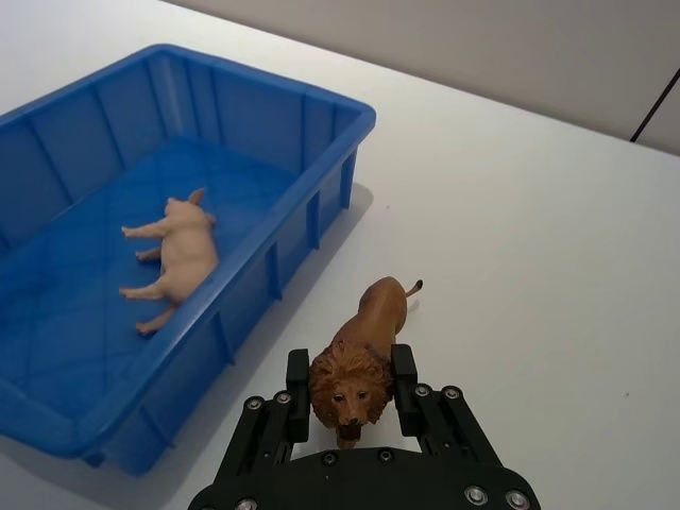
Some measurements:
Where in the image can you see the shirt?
not in view

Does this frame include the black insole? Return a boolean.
false

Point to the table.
531,213

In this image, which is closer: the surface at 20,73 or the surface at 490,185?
surface at 490,185

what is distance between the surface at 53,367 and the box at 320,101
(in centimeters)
21.6

